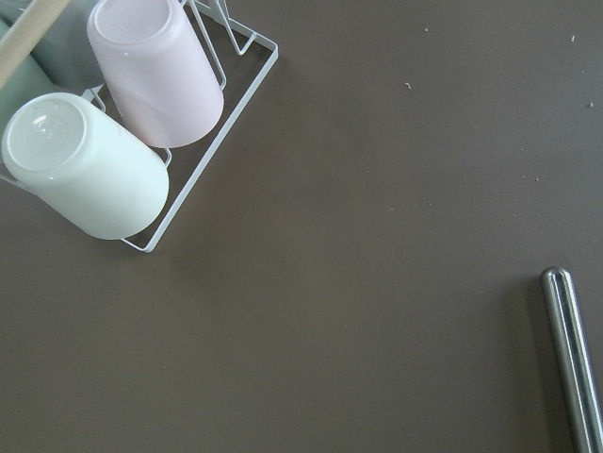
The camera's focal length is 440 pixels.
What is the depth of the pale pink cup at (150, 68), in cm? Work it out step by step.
True span ≈ 6.4 cm
Endpoints: (109, 89), (201, 44)
Apparent span = √((201 - 109)² + (89 - 44)²) = 102 px
Distance = focal length · true span / apparent span = 440 · 6.4 / 102 = 27.6 cm
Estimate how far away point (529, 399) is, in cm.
36.9
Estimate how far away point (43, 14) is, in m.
0.241
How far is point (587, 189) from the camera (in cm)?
40.5
